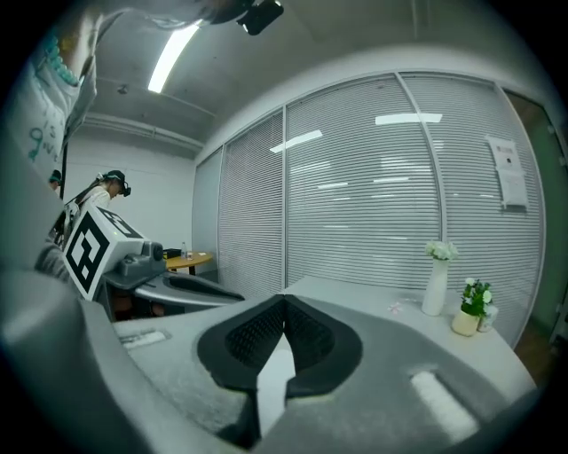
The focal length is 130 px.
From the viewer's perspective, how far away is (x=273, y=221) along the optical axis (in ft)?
3.907

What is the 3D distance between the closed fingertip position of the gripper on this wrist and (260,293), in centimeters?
134.8

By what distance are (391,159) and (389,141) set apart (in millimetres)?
136

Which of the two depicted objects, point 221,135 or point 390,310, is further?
point 221,135

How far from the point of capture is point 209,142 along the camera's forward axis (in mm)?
2142

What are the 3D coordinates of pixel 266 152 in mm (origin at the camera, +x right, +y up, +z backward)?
(-184, 777, -1272)

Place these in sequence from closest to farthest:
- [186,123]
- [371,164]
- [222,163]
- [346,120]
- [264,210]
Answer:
[371,164] < [346,120] < [264,210] < [222,163] < [186,123]

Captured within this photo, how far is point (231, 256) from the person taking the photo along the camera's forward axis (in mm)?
1554

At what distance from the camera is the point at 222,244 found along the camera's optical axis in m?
1.669

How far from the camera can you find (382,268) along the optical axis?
0.714 m

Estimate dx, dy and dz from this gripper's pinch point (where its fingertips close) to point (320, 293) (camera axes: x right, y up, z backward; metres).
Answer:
(0.209, -0.319, -0.581)

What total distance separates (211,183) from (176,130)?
1657mm

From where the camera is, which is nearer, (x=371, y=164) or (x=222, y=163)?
(x=371, y=164)

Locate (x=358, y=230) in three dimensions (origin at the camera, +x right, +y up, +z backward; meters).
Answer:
(0.485, -0.019, -0.808)

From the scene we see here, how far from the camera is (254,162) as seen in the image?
4.493 feet

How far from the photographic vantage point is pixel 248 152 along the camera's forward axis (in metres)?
1.446

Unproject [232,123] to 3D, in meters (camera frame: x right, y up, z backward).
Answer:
(-0.819, 1.623, -1.713)

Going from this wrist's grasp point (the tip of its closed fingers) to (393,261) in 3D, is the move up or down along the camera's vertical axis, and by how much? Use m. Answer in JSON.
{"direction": "down", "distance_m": 0.156}

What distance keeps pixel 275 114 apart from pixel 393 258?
5.654ft

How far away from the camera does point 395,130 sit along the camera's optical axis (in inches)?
25.11

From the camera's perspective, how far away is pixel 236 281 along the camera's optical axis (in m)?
1.502

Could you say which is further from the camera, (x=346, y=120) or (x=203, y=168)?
(x=203, y=168)

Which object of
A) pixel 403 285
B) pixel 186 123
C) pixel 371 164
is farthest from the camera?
pixel 186 123

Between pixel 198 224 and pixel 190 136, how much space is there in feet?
6.370

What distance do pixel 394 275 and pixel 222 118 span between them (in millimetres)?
3196

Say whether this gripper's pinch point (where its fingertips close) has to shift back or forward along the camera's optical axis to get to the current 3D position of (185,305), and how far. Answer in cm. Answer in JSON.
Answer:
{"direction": "back", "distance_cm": 1.9}

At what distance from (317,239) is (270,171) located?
2.573ft
